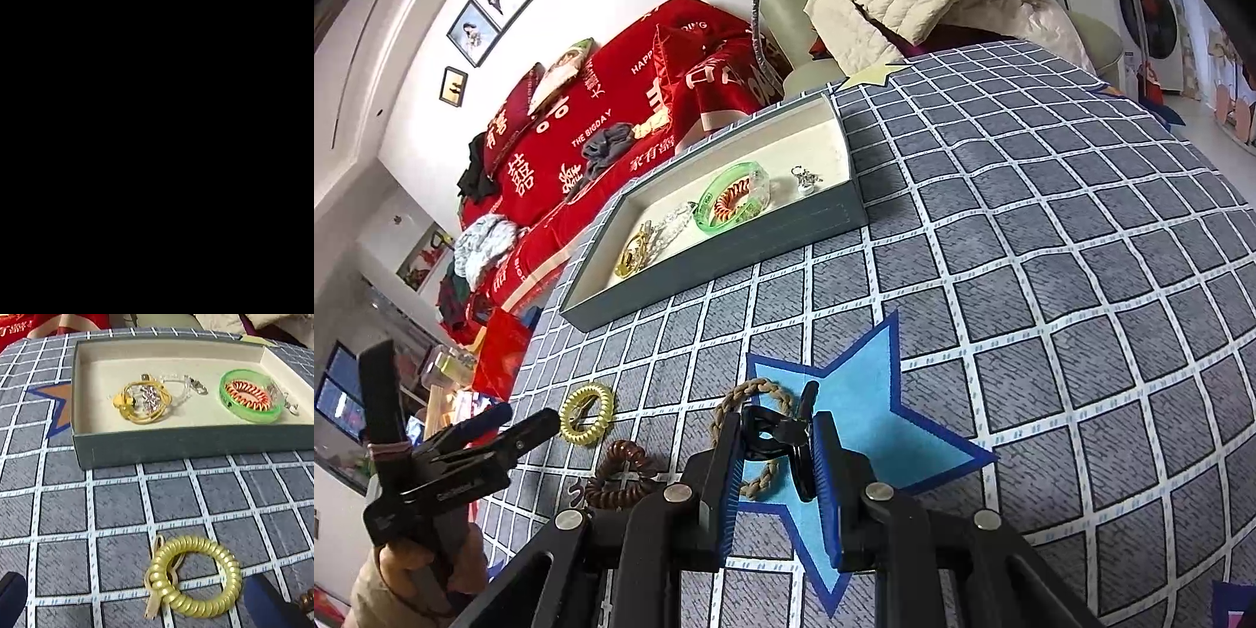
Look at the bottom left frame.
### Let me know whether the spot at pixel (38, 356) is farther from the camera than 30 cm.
Yes.

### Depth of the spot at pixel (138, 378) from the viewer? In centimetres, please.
Approx. 30 cm.

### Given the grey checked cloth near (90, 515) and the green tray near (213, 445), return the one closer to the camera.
The grey checked cloth.

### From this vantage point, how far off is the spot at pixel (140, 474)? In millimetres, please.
Approx. 199 mm.

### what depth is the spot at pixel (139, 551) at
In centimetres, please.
Approx. 16 cm.

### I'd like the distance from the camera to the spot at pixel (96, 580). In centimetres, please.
Approx. 14 cm.

